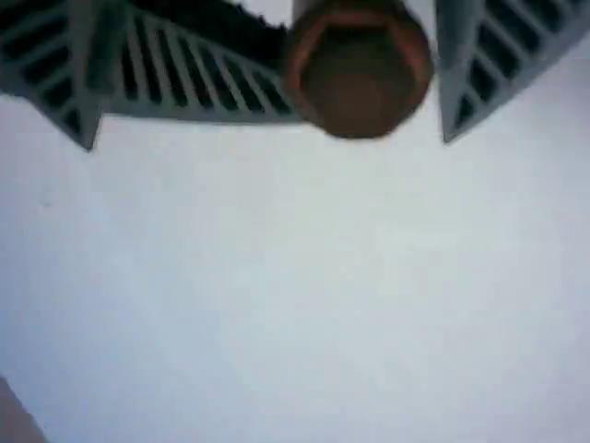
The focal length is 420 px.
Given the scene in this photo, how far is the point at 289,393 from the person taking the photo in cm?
22.4

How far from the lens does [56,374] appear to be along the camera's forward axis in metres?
0.199

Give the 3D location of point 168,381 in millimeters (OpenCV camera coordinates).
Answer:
(-64, 81, 210)

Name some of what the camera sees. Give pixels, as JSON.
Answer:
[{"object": "bolt", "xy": [357, 70]}]

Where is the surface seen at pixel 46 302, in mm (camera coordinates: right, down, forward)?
(-127, 42, 215)

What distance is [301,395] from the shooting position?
0.225 m

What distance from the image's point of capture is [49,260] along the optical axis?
0.227 m

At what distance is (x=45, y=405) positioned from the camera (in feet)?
0.625

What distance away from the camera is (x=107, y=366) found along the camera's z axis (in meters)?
0.206

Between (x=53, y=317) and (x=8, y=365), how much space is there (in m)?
0.028

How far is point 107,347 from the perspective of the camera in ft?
0.694

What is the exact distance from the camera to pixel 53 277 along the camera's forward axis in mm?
223
